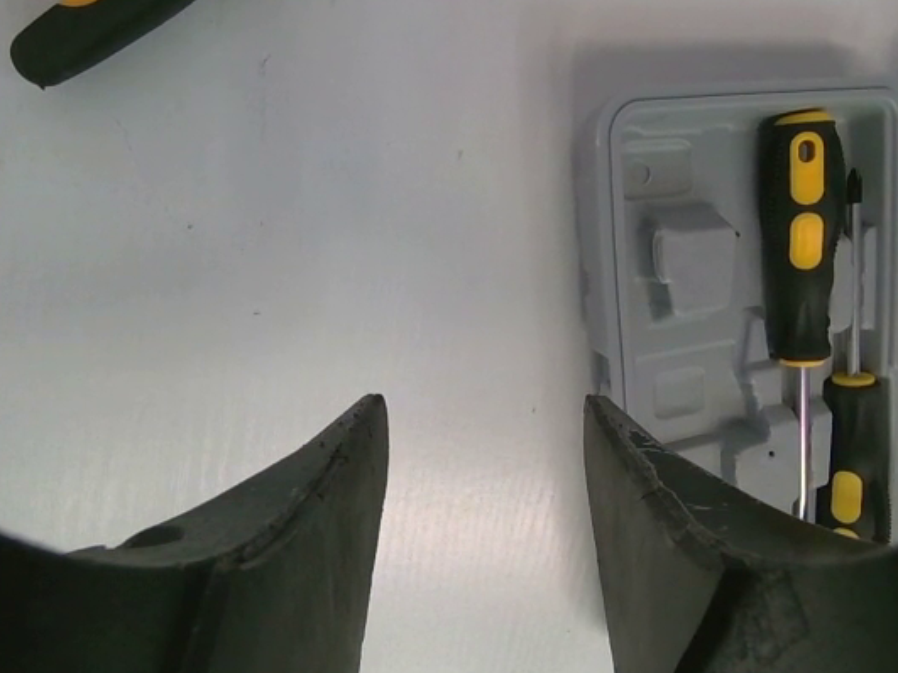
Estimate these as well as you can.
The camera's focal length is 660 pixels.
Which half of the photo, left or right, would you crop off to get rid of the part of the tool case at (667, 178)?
right
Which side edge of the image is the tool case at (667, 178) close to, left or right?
right
